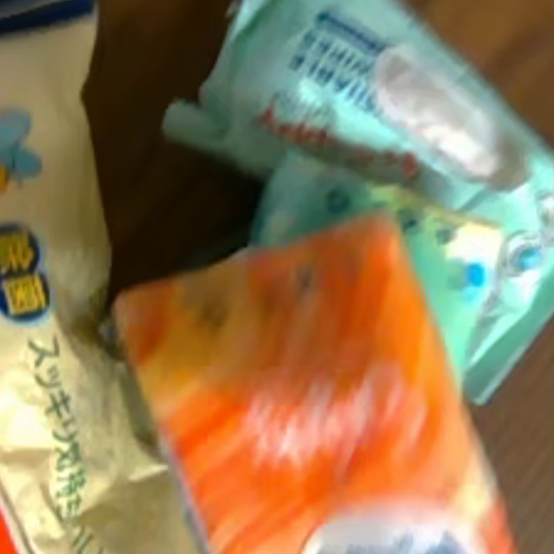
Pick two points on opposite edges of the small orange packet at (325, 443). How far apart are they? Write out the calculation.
Physical size ≈ 5.0 cm
Edge pixels: (189, 495), (459, 393)
Size in pixels = sqrt((459 - 189)^2 + (495 - 393)^2) = 289 px
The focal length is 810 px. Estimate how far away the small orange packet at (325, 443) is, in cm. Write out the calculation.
Distance = focal length * physical size / size in pixels = 810 * 5.0 / 289 = 14.0 cm
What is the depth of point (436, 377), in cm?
14.1
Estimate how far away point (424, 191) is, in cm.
18.7
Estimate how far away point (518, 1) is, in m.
0.236
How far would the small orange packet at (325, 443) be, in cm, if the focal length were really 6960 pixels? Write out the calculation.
Distance = focal length * physical size / size in pixels = 6960 * 5.0 / 289 = 120.4 cm
